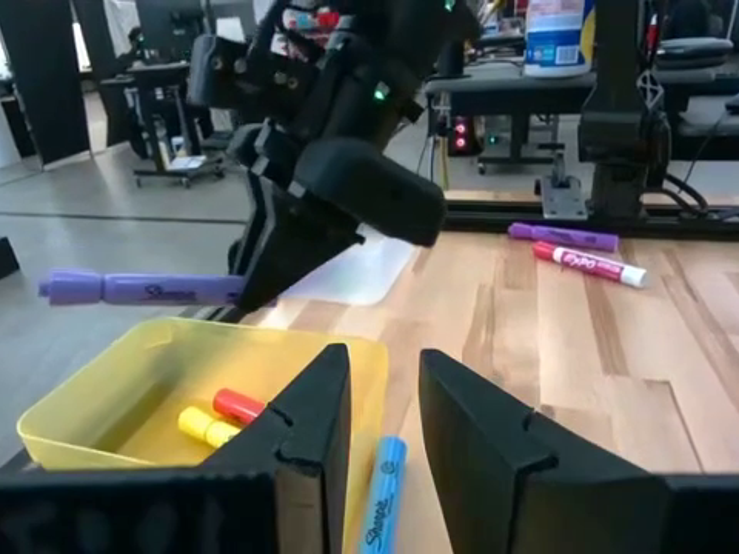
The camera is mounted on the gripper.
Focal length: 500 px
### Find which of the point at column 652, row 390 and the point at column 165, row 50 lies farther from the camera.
point at column 165, row 50

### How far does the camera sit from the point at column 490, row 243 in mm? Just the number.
603

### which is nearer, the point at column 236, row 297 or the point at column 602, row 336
point at column 236, row 297

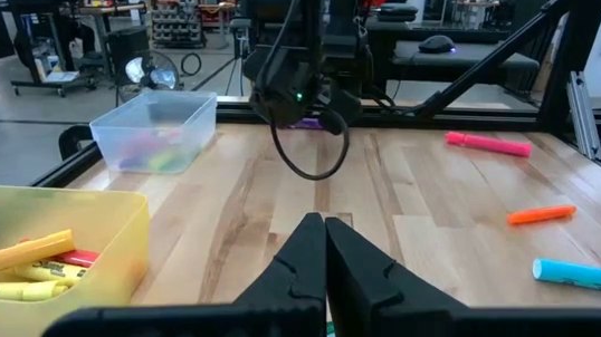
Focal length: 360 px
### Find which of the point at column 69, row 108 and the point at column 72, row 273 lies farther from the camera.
point at column 69, row 108

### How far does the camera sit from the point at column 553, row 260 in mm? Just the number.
337

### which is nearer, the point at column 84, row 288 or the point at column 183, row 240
point at column 84, row 288

